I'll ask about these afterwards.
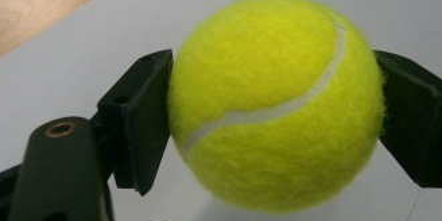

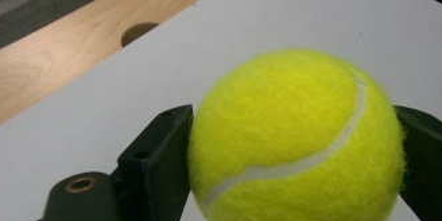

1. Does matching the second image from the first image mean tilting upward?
yes
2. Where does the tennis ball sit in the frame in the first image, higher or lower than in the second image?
higher
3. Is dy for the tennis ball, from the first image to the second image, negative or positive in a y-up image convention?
negative
